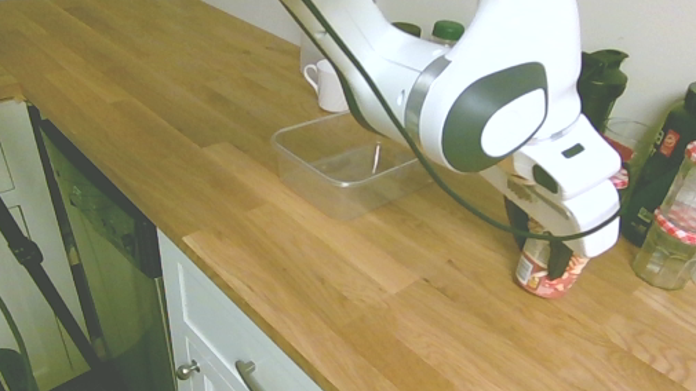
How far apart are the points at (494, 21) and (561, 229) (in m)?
0.224
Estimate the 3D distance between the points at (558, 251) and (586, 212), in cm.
10.8
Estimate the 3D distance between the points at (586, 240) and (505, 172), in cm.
13.1
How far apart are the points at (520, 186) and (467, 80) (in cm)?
20.7
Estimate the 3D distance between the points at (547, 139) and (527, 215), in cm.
16.9
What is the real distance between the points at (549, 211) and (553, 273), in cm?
10.8
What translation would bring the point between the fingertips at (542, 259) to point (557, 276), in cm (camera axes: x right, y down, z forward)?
0.7, 1.8, -2.9
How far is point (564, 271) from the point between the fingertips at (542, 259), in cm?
3.5
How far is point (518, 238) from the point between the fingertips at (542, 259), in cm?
3.7
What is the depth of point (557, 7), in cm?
41.8
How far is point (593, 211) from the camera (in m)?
0.489
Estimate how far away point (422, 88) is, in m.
0.434
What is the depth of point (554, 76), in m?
0.449
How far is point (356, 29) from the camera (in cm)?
45.2
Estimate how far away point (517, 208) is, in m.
0.631
